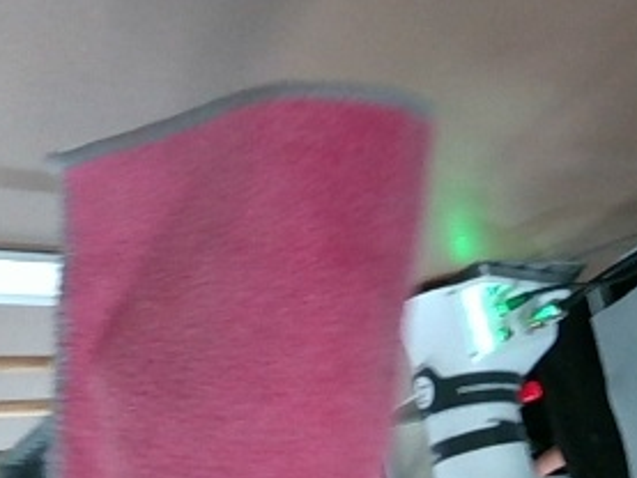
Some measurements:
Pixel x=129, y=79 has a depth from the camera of 62 cm.
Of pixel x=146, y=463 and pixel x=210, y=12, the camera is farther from pixel x=210, y=12.
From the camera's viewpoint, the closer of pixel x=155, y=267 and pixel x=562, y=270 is pixel x=155, y=267.
